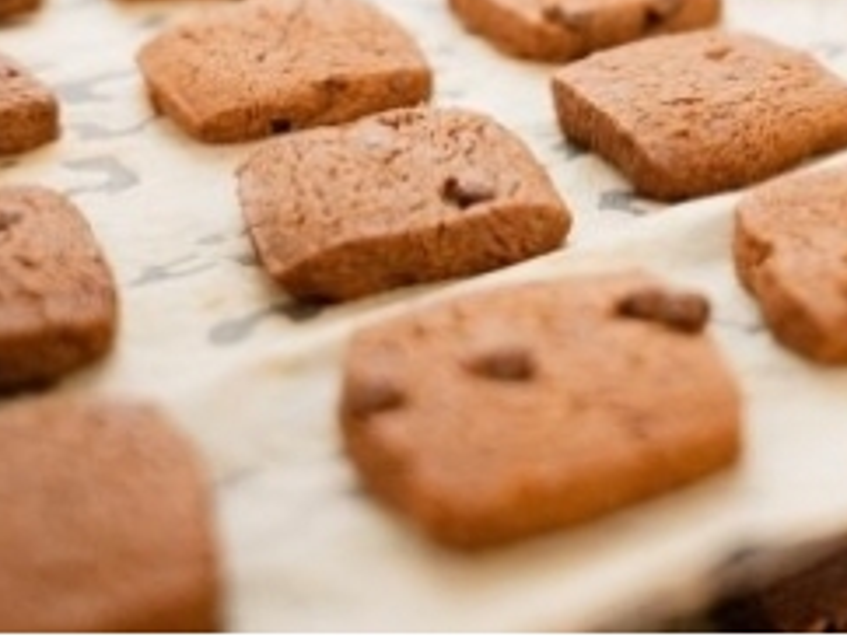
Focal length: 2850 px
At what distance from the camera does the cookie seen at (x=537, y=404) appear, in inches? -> 13.1 inches
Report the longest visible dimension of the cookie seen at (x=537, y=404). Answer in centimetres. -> 4.6 centimetres
